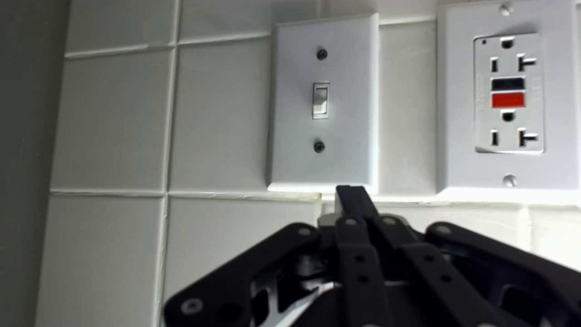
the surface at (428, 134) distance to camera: 19.5 cm
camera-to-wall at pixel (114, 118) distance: 25.5 cm
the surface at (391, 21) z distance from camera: 20.8 cm
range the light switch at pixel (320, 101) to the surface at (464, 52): 8.6 cm
